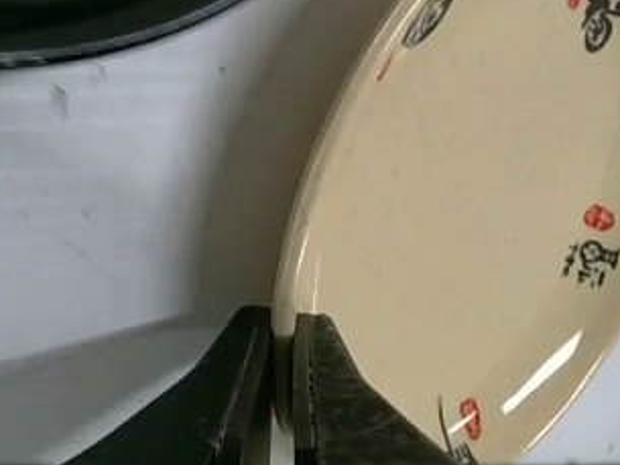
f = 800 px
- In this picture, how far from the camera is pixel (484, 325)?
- 20.6 cm
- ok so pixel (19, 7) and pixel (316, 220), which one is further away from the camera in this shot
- pixel (316, 220)
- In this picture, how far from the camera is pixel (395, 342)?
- 18.3 cm
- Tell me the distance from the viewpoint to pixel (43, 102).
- 11.4 cm
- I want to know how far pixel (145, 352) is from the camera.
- 14.1 cm
